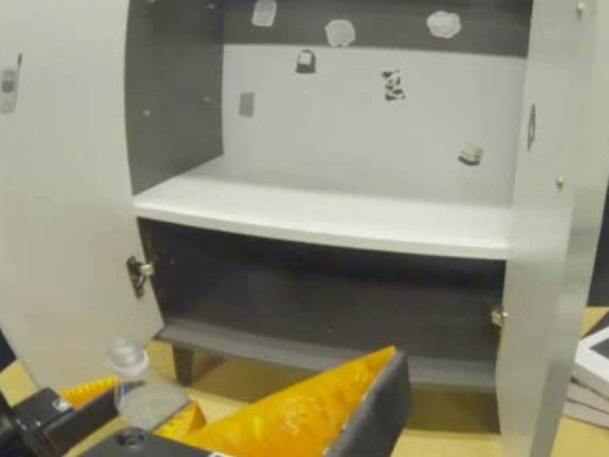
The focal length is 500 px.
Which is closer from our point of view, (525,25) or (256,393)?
(525,25)

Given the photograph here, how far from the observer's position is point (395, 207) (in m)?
0.630

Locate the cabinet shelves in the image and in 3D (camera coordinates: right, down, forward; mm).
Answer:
(319, 215), at (19, -17, 594)

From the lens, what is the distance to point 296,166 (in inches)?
31.66

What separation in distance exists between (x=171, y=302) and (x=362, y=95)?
1.511 ft

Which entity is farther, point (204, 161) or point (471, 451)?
point (204, 161)

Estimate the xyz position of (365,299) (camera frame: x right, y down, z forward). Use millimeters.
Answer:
(95, 130, 793)

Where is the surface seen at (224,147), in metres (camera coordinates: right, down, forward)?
(-0.144, -0.148, 0.839)

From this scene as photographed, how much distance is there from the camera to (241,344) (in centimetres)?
69.3

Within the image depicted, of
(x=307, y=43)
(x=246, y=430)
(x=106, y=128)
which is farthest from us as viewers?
(x=307, y=43)

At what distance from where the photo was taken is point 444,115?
68.8cm

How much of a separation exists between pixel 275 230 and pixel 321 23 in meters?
0.379

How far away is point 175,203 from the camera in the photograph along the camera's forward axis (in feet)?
2.028

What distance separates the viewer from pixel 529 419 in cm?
31.9

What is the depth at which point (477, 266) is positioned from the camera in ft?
2.607

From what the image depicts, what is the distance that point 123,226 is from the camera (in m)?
0.603

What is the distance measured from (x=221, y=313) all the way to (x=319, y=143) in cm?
34.2

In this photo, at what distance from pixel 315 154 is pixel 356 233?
0.288 m
